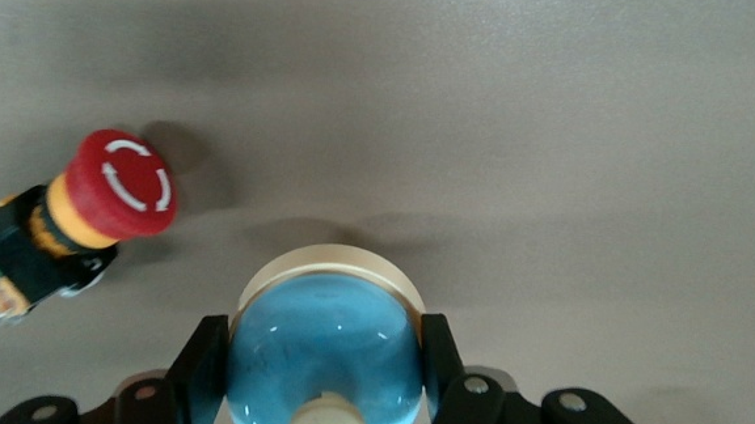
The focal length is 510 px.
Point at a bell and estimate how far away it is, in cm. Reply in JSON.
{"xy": [324, 353], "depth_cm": 13.2}
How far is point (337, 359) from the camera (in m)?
0.132
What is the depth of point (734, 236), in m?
0.188
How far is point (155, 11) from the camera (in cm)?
16.8
